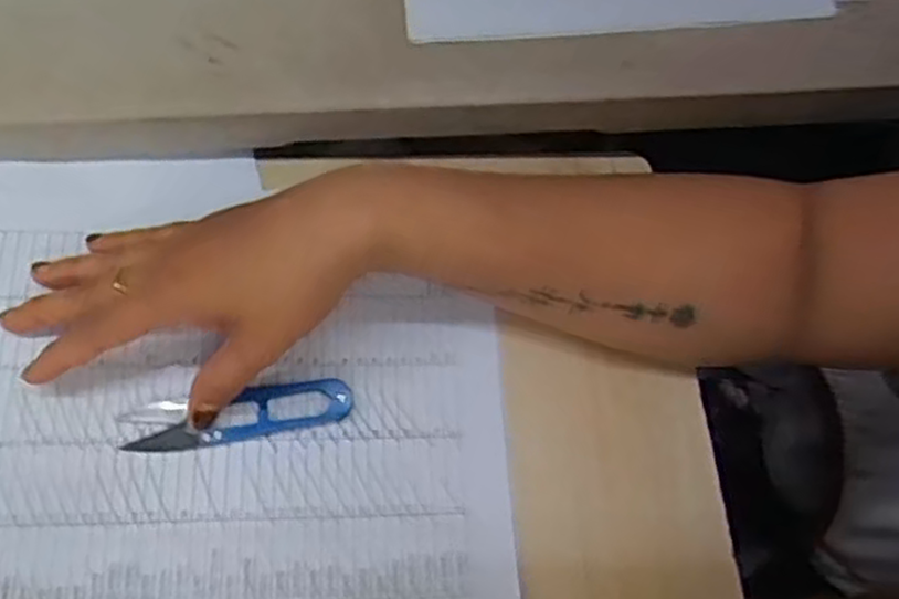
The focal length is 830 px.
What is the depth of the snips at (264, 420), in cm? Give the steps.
Opposite edges: (120, 443), (353, 406)
Actual size ≈ 10.8 cm
Size in the image = sqrt((353 - 120)^2 + (443 - 406)^2) = 236 px
Distance from the camera = focal length * actual size / size in the image = 830 * 10.8 / 236 = 38.0 cm
